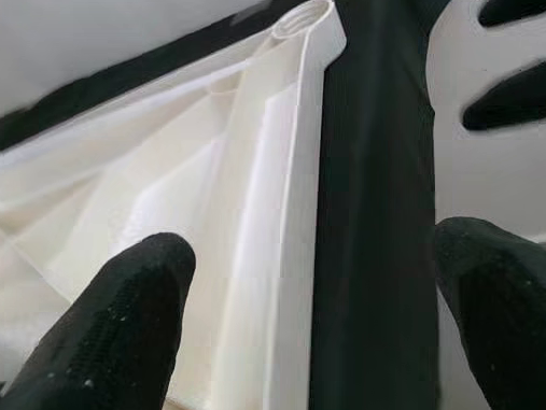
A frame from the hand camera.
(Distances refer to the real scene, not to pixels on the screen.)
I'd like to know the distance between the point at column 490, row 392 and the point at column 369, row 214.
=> Approximately 0.182 m
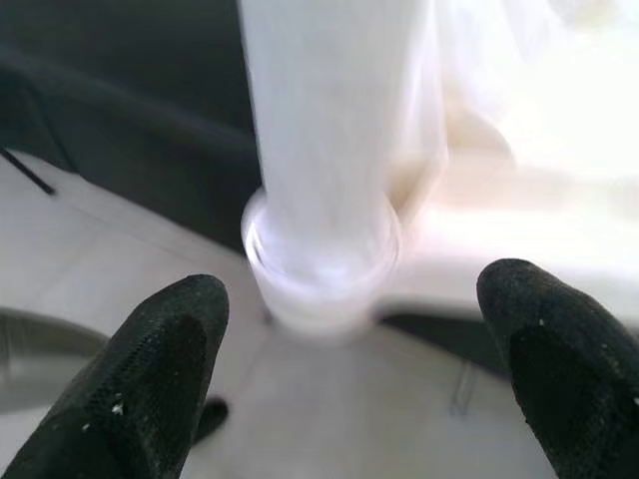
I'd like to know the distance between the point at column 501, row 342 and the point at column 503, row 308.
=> Approximately 0.008 m
